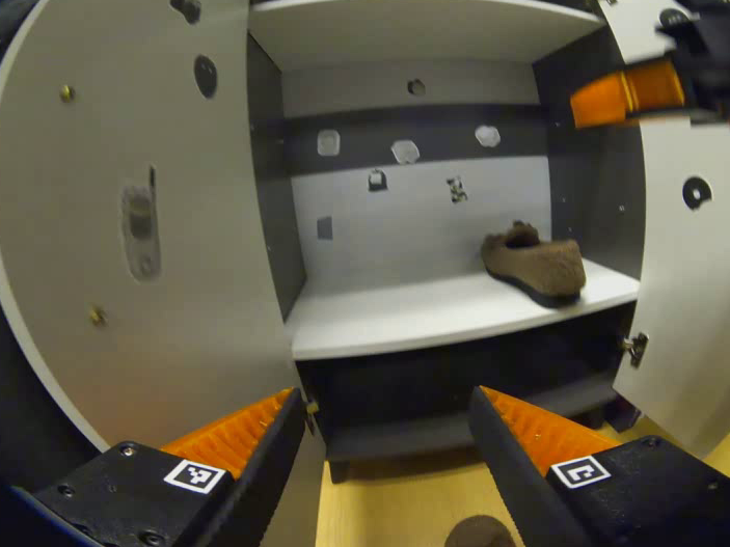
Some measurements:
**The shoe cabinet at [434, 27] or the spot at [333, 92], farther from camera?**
the spot at [333, 92]

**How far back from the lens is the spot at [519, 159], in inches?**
19.9 in

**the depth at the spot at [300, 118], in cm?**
49.1 cm

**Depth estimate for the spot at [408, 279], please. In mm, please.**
554 mm

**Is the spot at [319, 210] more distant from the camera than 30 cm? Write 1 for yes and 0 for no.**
1

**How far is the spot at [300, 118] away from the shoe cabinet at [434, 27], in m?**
0.275 m

